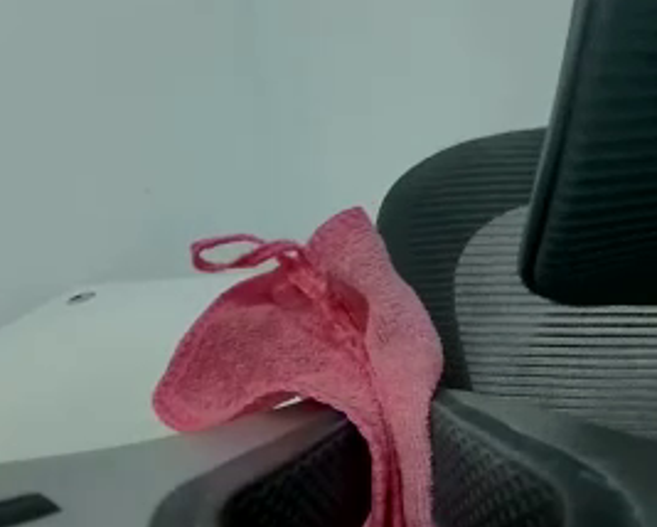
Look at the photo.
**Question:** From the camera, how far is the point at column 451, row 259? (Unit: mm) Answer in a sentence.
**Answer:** The camera is separated from the point at column 451, row 259 by 183 millimeters.

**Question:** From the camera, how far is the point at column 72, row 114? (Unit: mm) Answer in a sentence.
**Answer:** The camera is separated from the point at column 72, row 114 by 802 millimeters.

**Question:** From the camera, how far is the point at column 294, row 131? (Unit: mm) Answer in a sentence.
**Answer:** The camera is separated from the point at column 294, row 131 by 958 millimeters.

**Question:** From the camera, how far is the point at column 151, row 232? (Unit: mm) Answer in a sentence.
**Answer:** The camera is separated from the point at column 151, row 232 by 938 millimeters.

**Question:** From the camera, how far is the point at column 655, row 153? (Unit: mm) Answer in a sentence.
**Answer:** The camera is separated from the point at column 655, row 153 by 64 millimeters.

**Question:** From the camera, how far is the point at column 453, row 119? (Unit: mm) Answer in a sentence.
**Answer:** The camera is separated from the point at column 453, row 119 by 544 millimeters.

